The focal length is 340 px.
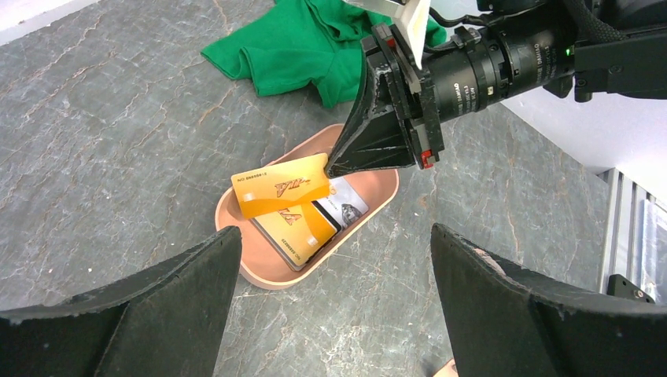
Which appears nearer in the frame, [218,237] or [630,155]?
[218,237]

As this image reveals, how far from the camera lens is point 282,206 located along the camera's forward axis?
321 millimetres

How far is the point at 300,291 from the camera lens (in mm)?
322

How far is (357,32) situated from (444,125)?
0.587 feet

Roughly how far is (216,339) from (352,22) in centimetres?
46.2

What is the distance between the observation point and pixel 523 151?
1.689ft

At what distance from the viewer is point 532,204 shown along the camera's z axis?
473 millimetres

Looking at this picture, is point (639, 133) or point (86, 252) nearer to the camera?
point (86, 252)

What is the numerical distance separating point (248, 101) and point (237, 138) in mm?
52

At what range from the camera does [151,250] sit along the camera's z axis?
0.964 feet

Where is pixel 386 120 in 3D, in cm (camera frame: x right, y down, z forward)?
(3.7, -5.4, 26.5)

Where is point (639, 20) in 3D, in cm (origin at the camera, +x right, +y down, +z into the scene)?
(16.5, -9.3, 18.5)

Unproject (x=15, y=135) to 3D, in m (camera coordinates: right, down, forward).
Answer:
(-0.284, -0.048, 0.295)

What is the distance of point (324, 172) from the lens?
313 mm

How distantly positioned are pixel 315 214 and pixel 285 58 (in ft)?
0.64

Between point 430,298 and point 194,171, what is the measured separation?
27.7cm

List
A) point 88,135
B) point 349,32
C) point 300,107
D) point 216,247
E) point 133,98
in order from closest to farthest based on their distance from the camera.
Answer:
point 216,247
point 88,135
point 133,98
point 300,107
point 349,32

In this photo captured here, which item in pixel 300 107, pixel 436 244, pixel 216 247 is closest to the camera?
pixel 216 247

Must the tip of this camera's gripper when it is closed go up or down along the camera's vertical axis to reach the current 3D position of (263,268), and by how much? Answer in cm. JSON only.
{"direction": "down", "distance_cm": 5.4}

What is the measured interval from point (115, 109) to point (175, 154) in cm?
7.4

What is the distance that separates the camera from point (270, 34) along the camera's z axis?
0.43 metres

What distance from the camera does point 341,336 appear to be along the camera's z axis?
0.32 m

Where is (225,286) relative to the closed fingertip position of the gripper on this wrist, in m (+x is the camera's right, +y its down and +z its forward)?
(-0.040, 0.017, -0.024)

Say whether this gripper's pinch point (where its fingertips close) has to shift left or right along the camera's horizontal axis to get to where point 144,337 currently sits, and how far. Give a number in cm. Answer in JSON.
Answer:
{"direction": "left", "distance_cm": 4.1}

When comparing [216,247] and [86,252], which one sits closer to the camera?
[216,247]

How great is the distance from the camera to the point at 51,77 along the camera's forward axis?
0.33m

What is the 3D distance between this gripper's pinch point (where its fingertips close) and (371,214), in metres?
0.20
